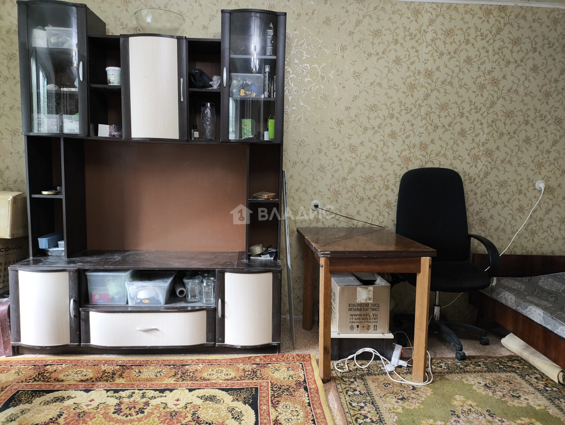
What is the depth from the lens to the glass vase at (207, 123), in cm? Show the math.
Edge pixels: (208, 102), (208, 139)
Actual size across the line of sight: about 24.8 cm
Apparent size = 139 - 102 = 37 px
Focal length: about 410 px
Depth = focal length * actual size / apparent size = 410 * 24.8 / 37 = 274.8 cm
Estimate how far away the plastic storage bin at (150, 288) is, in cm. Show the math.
Edge pixels: (125, 284), (173, 284)
Actual size across the line of sight: about 31.6 cm
Apparent size = 173 - 125 = 48 px
Depth = focal length * actual size / apparent size = 410 * 31.6 / 48 = 269.9 cm
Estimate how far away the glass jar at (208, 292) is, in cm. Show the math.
Edge pixels: (208, 276), (208, 304)
Actual size across the line of sight: about 18.1 cm
Apparent size = 304 - 276 = 28 px
Depth = focal length * actual size / apparent size = 410 * 18.1 / 28 = 265.0 cm
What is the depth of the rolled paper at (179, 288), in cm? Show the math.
Edge pixels: (175, 278), (182, 297)
Actual size across the line of sight: about 13.8 cm
Apparent size = sqrt((182 - 175)^2 + (297 - 278)^2) = 20 px
Depth = focal length * actual size / apparent size = 410 * 13.8 / 20 = 282.9 cm
